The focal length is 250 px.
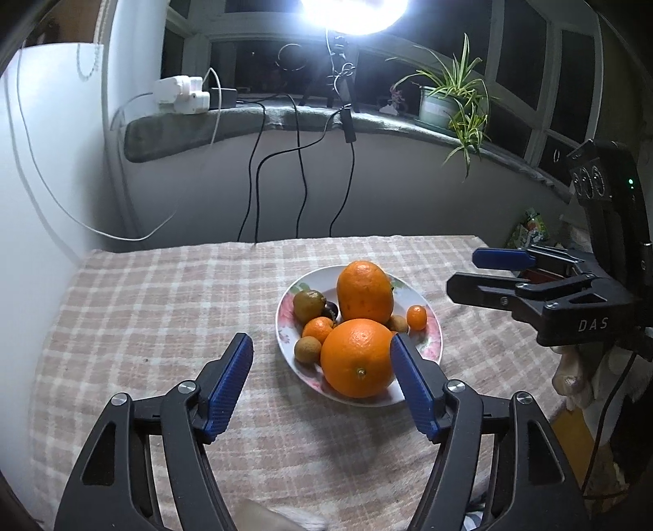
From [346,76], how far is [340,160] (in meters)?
0.19

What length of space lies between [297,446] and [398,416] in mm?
97

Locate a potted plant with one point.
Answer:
(453, 102)

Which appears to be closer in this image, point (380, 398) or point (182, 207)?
point (380, 398)

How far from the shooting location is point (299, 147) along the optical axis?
428mm

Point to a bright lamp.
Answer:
(352, 12)

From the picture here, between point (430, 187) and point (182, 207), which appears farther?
point (430, 187)

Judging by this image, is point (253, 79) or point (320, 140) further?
point (253, 79)

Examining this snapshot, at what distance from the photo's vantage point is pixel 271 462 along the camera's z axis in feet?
0.51

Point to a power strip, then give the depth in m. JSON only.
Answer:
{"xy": [181, 92], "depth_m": 0.290}

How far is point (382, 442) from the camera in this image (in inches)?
7.05

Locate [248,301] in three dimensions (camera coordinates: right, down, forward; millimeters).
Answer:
(-88, 37, 294)

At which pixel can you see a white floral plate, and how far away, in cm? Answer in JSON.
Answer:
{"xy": [432, 326], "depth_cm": 25.7}

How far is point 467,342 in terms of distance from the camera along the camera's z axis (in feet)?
0.90

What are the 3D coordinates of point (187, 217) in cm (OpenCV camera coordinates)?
(-28.2, -11.1, 46.6)

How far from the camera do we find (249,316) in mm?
275

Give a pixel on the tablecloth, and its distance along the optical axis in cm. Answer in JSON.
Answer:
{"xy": [142, 326], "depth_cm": 23.5}

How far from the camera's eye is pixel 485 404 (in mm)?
63

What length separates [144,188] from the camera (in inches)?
15.84

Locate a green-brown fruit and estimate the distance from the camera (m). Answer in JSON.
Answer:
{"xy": [308, 305], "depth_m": 0.245}

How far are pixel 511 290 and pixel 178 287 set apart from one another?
344 millimetres

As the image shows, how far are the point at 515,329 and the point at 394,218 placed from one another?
0.38m

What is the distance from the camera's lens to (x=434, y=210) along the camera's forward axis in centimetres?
59.0
